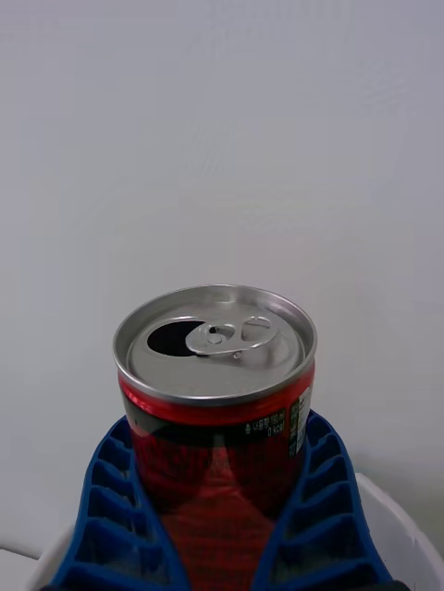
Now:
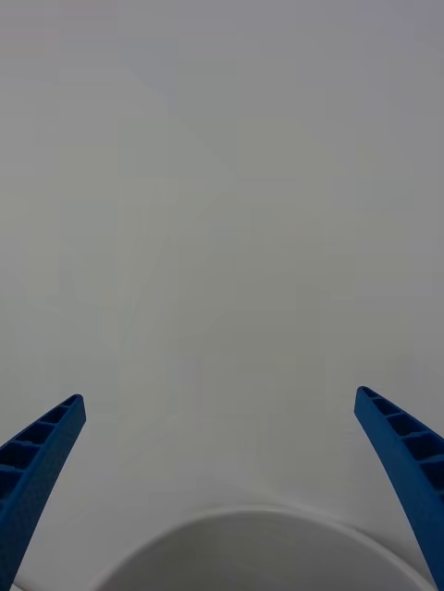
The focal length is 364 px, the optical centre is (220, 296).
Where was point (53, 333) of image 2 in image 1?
out of view
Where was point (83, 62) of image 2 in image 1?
out of view
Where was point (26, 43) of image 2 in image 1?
out of view
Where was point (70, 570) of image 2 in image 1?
[42, 523]
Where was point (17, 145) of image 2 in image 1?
out of view
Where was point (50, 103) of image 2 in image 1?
out of view
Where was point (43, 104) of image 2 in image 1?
out of view
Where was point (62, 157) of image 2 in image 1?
out of view
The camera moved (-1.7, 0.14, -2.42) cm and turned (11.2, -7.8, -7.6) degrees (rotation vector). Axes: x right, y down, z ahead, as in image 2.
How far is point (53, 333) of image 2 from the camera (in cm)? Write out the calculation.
Same point in image 1: out of view, so can't triangulate
Depth by eye ≈ 33.2 cm
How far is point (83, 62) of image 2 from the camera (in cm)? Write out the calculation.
Same point in image 1: out of view, so can't triangulate
Depth by eye ≈ 29.6 cm
